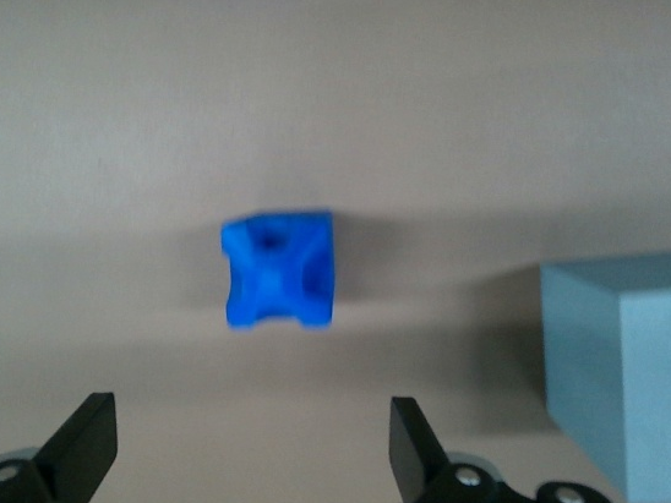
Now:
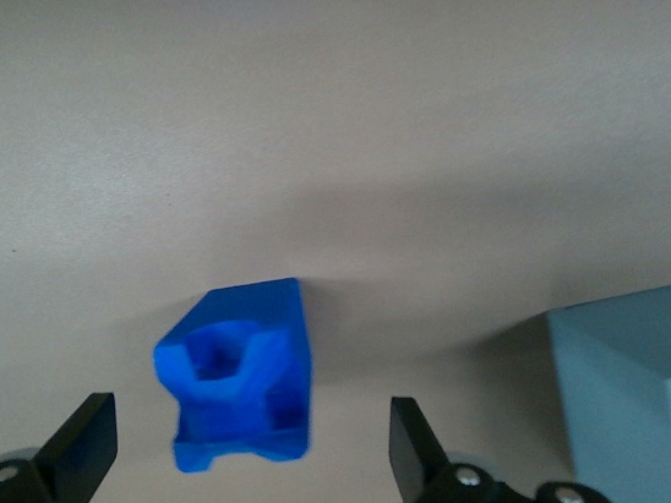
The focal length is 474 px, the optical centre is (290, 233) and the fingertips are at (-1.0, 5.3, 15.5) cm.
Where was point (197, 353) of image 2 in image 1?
[253, 237]
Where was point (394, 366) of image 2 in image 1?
[403, 297]
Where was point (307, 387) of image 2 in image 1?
[331, 297]
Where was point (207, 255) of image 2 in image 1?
[258, 181]
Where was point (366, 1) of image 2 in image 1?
out of view
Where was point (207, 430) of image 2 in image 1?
[256, 294]
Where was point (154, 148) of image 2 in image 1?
[226, 89]
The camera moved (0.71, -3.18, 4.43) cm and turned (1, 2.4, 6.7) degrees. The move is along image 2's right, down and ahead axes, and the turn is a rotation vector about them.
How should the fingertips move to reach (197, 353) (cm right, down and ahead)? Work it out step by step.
Same point in image 1: (253, 237)
Lens distortion: small
With the camera's turn undone = (253, 237) rotated by (-1, -2.4, -6.7) degrees = (234, 251)
Shift in y = 251 - 353 = -102 px
Pixels from centre = 251 - 233 = 18 px
Depth = (focal length · move down - pixels from centre · move ahead) / shift = (474 · (-3.18) - 18 · 4.43) / (-102) = (-1507.32 - 79.74) / (-102) = -1587.06 / (-102) = 15.6 cm
Right of the camera = (x - centre x) · depth / focal length = (197 - 290) · 15.6 / 474 = -3.1 cm
Down from the camera = (y - centre y) · depth / focal length = (353 - 233) · 15.6 / 474 = 3.9 cm
Offset = (right, down, depth) - fingertips = (-3.1, 3.9, 15.6) - (-1.0, 5.3, 15.5) = (-2.1, -1.4, 0.1) cm
Between the fingers? maybe
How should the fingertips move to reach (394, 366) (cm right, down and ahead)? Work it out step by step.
Same point in image 1: (403, 297)
Lens distortion: small
With the camera's turn undone = (403, 297) rotated by (-1, -2.4, -6.7) degrees = (390, 292)
Shift in y = 292 - 366 = -74 px
Pixels from centre = 292 - 233 = 59 px
Depth = (focal length · move down - pixels from centre · move ahead) / shift = (474 · (-3.18) - 59 · 4.43) / (-74) = (-1507.32 - 261.37) / (-74) = -1768.69 / (-74) = 23.9 cm
Right of the camera = (x - centre x) · depth / focal length = (394 - 290) · 23.9 / 474 = 5.2 cm
Down from the camera = (y - centre y) · depth / focal length = (366 - 233) · 23.9 / 474 = 6.7 cm
Offset = (right, down, depth) - fingertips = (5.2, 6.7, 23.9) - (-1.0, 5.3, 15.5) = (6.2, 1.4, 8.4) cm
Between the fingers? no
